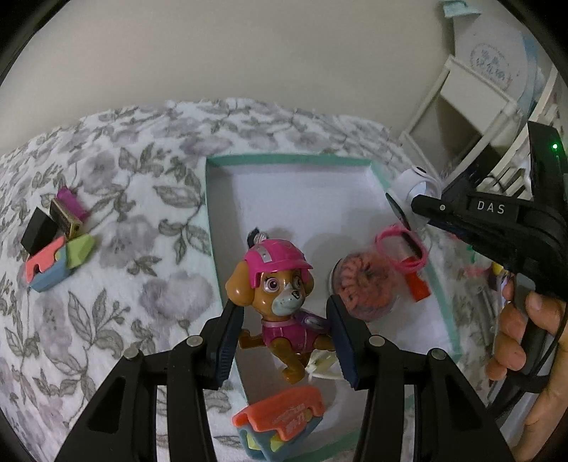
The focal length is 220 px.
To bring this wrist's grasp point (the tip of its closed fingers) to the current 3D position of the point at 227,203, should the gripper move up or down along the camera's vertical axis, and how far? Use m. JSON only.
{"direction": "up", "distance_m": 0.077}

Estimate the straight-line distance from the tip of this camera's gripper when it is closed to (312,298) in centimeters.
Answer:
6.9

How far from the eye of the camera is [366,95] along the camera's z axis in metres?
0.38

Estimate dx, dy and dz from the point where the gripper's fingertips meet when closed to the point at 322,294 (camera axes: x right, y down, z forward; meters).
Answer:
(0.037, 0.011, 0.066)

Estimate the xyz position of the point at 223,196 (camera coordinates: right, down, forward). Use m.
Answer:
(-0.063, -0.051, 0.222)

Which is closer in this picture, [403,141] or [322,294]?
[322,294]

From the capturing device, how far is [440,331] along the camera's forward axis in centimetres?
20.0

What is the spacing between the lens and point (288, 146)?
29.4 centimetres

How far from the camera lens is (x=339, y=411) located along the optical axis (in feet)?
0.48

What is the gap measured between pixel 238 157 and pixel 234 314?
0.18m

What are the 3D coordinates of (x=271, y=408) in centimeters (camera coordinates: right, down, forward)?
(-0.7, 9.9, 10.4)

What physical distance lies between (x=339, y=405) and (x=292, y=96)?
492 mm

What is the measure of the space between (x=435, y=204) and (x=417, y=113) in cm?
46.2

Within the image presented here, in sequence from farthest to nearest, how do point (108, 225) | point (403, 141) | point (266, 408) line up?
point (403, 141), point (108, 225), point (266, 408)

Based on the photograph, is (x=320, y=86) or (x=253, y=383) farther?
(x=320, y=86)

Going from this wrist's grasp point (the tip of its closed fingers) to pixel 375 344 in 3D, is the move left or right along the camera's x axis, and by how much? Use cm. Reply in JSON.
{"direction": "right", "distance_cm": 3.6}

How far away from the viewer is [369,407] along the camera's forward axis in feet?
0.15

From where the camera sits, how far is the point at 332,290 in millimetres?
186

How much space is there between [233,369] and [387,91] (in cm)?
57.4

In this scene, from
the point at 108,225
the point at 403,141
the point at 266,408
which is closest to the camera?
the point at 266,408

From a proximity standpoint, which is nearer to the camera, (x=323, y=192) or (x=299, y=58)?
(x=323, y=192)

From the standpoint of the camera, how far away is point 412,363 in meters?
0.06

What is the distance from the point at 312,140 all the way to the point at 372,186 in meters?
0.12

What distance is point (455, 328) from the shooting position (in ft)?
0.59

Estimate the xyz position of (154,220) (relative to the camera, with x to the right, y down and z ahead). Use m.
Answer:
(-0.130, -0.024, 0.193)

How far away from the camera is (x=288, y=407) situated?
110mm

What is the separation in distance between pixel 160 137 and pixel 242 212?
186 mm
